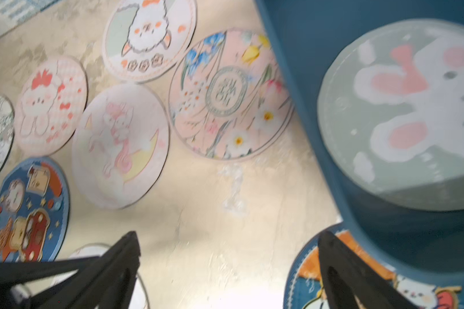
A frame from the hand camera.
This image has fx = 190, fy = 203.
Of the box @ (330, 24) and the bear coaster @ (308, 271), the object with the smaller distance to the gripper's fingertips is the bear coaster.
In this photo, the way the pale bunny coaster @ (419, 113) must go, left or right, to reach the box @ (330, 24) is left.
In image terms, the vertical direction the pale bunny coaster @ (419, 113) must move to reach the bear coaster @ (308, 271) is down.
